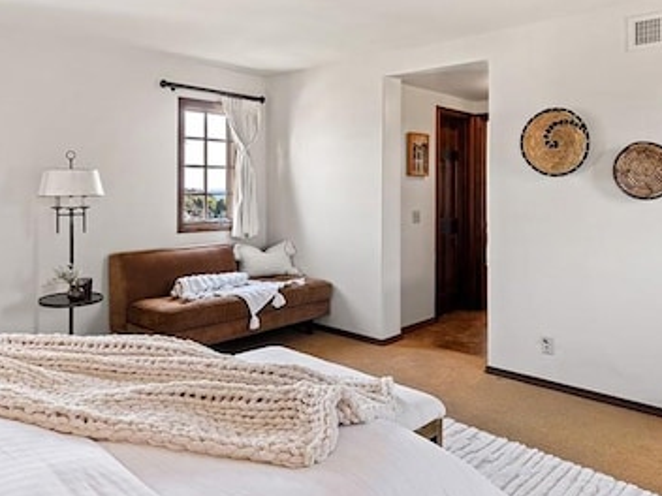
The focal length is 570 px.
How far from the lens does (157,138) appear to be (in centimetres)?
474

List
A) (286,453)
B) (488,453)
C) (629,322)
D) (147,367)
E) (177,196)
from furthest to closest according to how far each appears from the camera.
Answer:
(177,196) > (629,322) > (488,453) > (147,367) > (286,453)

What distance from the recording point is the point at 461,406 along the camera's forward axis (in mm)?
3539

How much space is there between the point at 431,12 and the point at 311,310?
8.71 ft

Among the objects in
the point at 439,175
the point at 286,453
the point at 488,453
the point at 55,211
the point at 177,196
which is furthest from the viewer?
the point at 439,175

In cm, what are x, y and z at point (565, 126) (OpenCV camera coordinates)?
(150, -78, 367)

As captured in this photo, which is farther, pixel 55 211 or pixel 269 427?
pixel 55 211

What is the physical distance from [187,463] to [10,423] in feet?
1.66

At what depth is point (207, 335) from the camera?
14.1ft

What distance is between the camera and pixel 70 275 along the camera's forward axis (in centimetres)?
403

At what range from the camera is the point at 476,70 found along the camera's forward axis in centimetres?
452

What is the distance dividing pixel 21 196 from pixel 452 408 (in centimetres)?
323

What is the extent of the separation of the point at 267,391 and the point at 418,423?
3.03 ft

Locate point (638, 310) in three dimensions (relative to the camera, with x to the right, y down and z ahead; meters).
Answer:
(1.85, 0.37, 3.51)

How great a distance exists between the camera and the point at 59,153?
164 inches

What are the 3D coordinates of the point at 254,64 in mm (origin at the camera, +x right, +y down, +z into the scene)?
(-682, -1645, 5055)

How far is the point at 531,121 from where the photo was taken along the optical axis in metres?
3.83

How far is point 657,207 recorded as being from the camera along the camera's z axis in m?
3.40

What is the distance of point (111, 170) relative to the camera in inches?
176

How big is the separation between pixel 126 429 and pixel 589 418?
2.83 m

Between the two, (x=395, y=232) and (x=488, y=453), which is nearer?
(x=488, y=453)

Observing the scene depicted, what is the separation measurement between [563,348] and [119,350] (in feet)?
9.60

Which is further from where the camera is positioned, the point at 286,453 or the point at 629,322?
the point at 629,322
